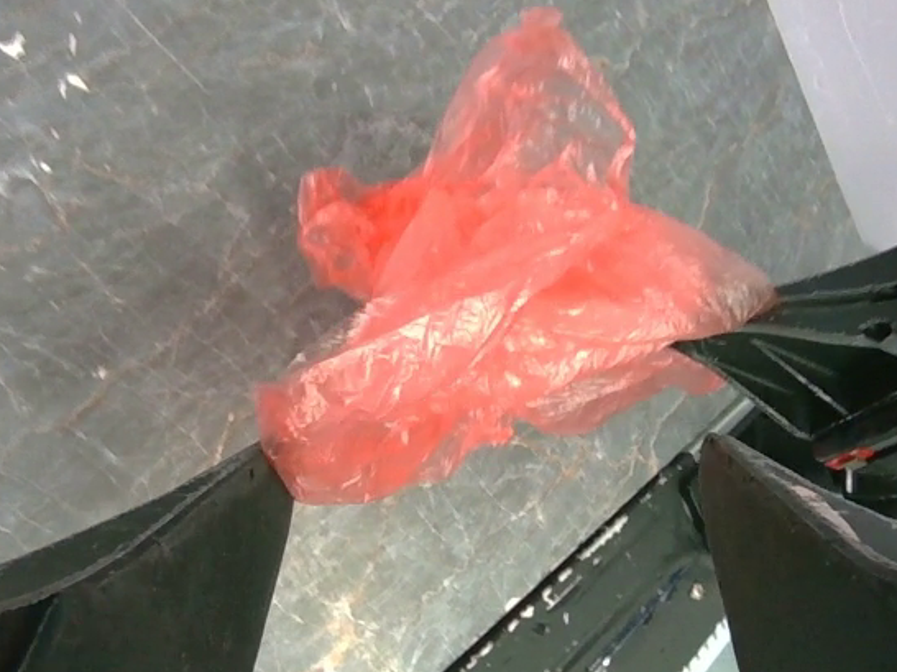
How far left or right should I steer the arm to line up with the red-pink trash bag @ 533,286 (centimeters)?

right 1.1cm

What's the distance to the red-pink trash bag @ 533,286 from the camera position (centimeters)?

roughly 20.7cm

